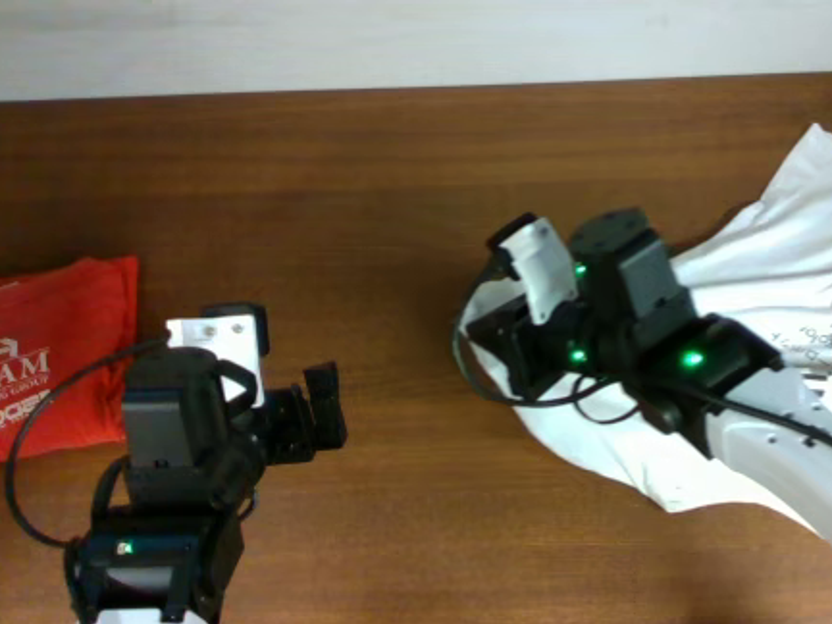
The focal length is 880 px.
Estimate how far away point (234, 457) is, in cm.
60.9
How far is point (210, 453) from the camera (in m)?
0.568
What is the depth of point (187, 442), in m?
0.541
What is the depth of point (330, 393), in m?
0.687
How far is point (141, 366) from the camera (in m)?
0.561
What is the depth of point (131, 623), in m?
0.486
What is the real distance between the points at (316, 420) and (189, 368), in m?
0.150
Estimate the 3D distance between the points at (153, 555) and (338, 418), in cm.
20.5
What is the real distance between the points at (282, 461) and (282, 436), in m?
0.023
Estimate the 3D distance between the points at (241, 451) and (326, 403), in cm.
8.4
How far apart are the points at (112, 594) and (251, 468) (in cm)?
14.4
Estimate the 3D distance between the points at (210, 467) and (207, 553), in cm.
8.3
